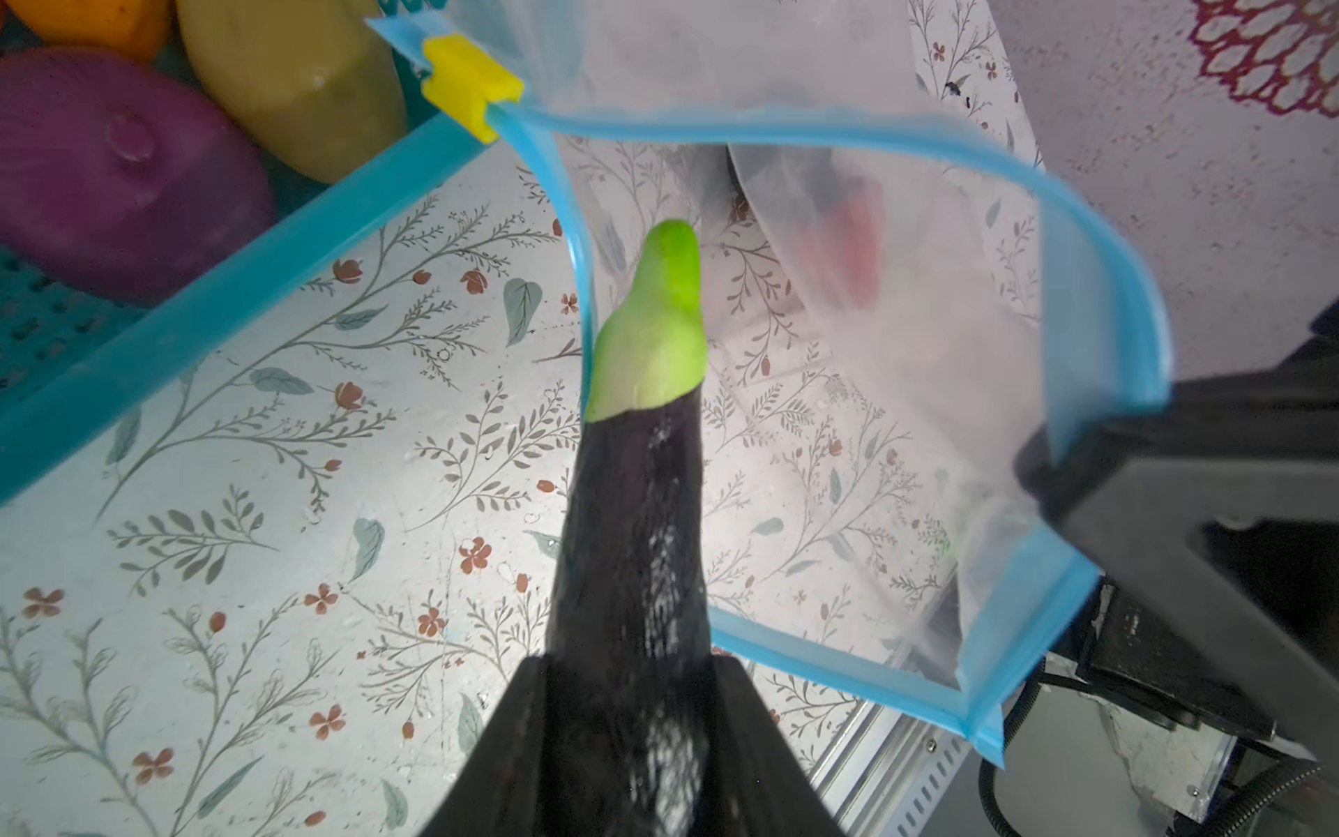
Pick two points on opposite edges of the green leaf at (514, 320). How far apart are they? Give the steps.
Physical span ~ 3.3 cm
Opposite edges: (507, 344), (526, 281)
Span in the image = sqrt((526 - 507)**2 + (344 - 281)**2) = 66 px
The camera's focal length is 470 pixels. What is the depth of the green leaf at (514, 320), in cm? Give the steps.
Depth = focal length * physical span / span in the image = 470 * 3.3 / 66 = 23.5 cm
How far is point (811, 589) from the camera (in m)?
0.327
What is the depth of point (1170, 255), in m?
0.432
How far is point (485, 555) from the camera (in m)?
0.243
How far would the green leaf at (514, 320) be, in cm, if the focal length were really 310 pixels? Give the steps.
Depth = focal length * physical span / span in the image = 310 * 3.3 / 66 = 15.5 cm
